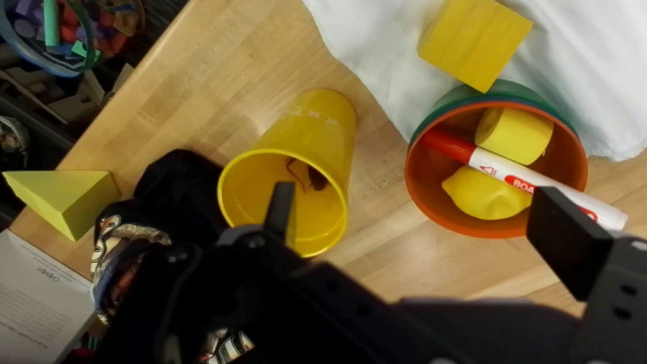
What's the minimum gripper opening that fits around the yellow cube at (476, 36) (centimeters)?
Maybe 5.3 centimeters.
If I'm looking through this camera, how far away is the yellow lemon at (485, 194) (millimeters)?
Estimated at 311 millimeters.
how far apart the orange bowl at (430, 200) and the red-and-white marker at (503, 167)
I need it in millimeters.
roughly 62 millimeters
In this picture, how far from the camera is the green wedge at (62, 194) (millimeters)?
The depth is 431 millimeters.
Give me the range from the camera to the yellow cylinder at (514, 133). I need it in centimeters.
Approximately 28.2 centimeters.
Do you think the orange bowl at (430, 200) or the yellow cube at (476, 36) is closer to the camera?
The yellow cube is closest.
